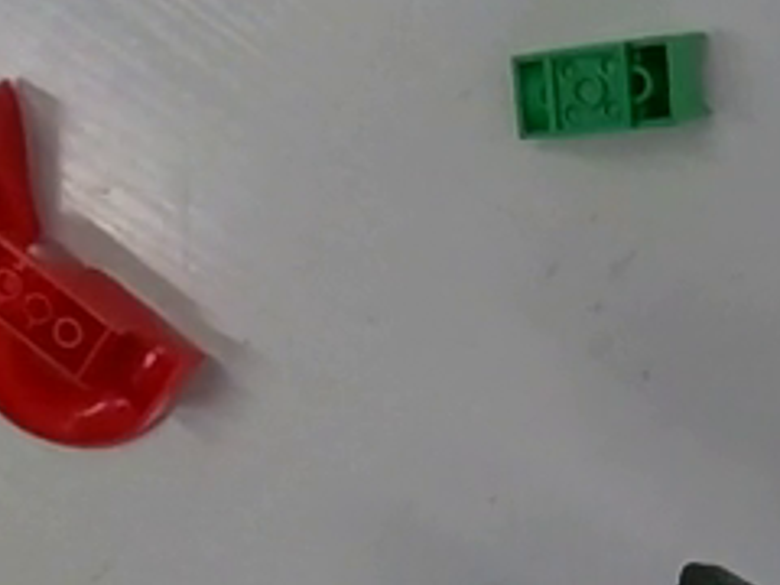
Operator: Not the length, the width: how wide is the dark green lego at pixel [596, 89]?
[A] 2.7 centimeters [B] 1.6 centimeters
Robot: B
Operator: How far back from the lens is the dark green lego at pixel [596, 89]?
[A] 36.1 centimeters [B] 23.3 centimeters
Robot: B
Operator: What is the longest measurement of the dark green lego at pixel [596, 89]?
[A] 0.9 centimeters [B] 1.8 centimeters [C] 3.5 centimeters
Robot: C
